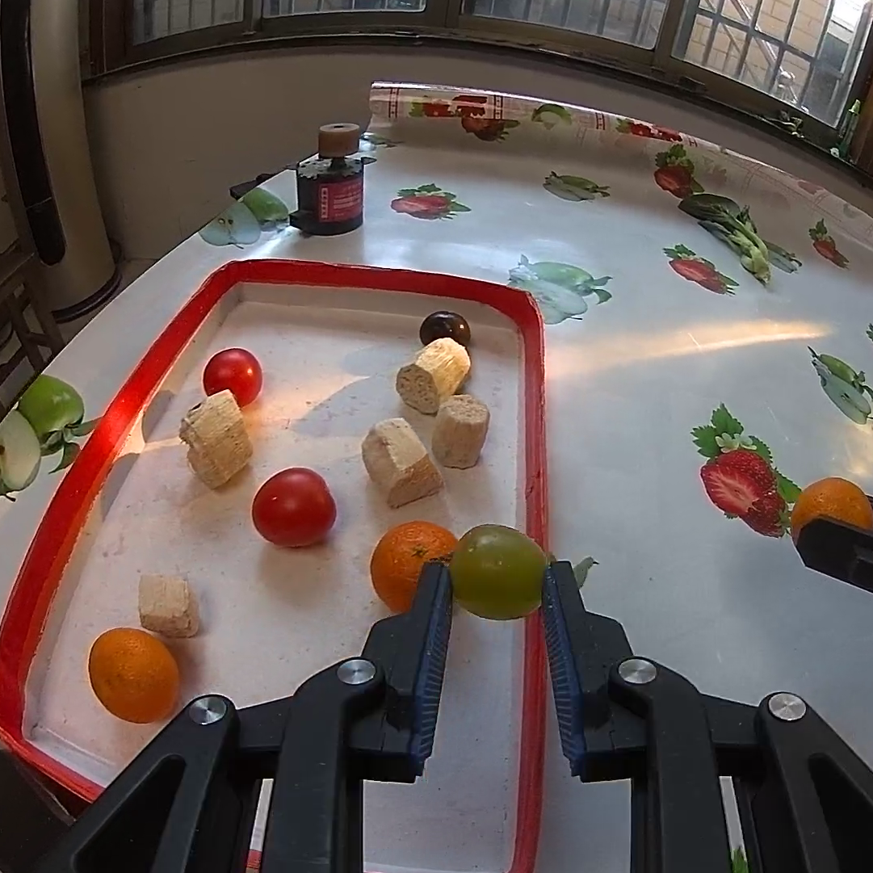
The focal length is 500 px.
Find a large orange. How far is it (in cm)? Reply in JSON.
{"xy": [131, 667], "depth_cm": 11.9}
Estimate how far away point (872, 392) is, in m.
0.359
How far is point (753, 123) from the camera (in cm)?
101.5
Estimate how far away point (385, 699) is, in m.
0.076
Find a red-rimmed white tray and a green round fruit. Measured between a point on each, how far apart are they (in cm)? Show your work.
Red-rimmed white tray: pixel (333, 332), depth ≈ 28.5 cm
Green round fruit: pixel (499, 565), depth ≈ 12.1 cm
Difference in the image plane ≈ 14.0 cm
Depth difference = 28.5 - 12.1 = 16.4 cm
Distance = √(difference in the image plane² + depth difference²) = √(14.0² + 16.4²) = 21.6 cm
